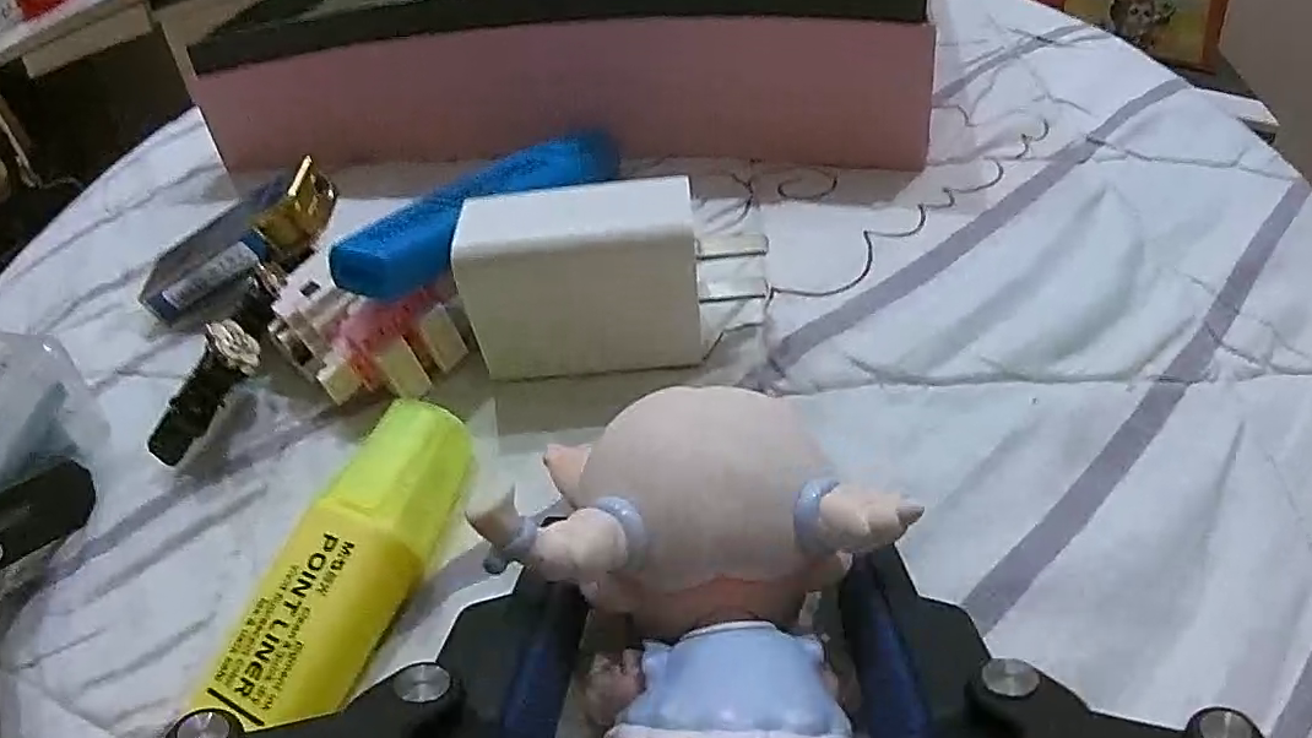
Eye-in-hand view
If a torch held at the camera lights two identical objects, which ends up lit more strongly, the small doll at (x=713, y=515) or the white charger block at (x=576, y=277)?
the small doll
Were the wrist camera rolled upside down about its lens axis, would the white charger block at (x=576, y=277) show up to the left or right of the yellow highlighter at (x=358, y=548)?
left
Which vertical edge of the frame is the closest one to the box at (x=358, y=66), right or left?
left
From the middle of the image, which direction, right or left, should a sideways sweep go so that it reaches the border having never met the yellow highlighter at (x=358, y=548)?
right
